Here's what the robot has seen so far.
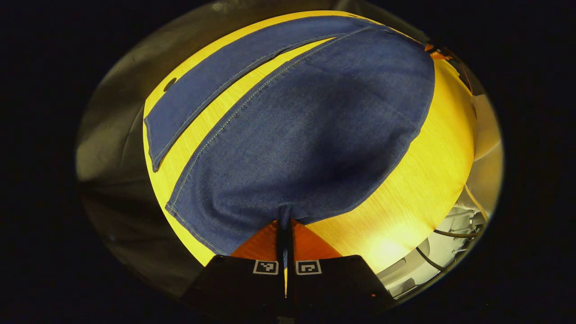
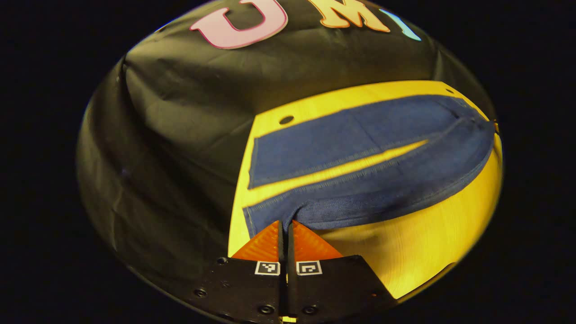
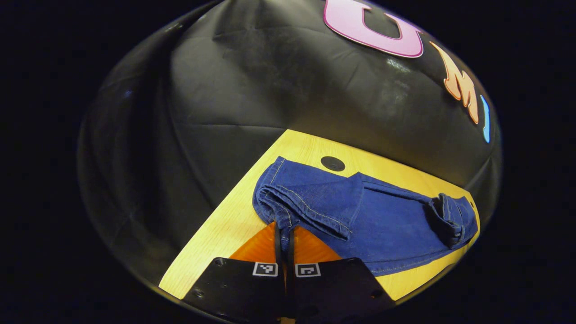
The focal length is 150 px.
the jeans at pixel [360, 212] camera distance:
16.2 centimetres.
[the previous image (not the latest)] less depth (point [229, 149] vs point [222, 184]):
Point [229, 149].
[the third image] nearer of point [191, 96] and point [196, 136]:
Point [191, 96].
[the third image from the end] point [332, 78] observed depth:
14.6 centimetres.
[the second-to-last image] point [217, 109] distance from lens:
48.4 centimetres.
